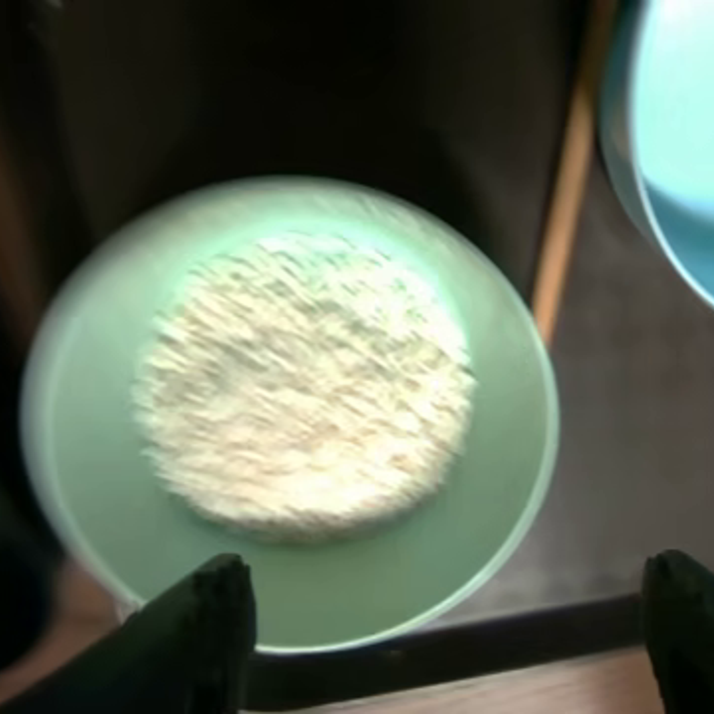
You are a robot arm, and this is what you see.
Q: Robot, is the pale green bowl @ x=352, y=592 under 20cm from your finger tips? Write 1 for yes and 0 for no.
A: 1
Q: Give the lateral move that would center the gripper on the rice. Answer in cm. No need to be exact.
A: left: 4
